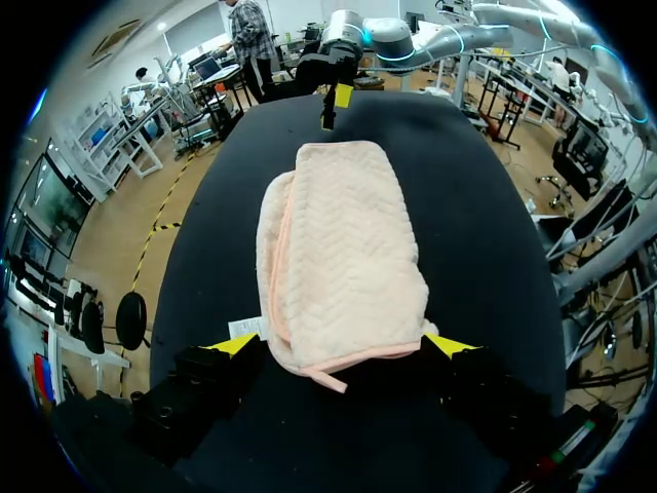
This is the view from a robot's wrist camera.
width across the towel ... 8 inches
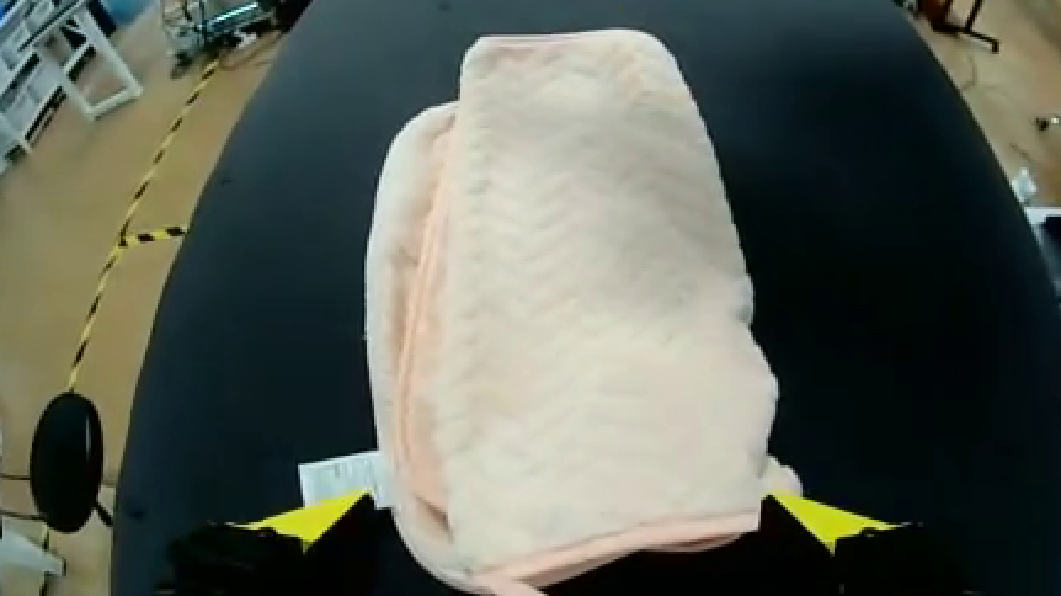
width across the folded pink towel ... 8 inches
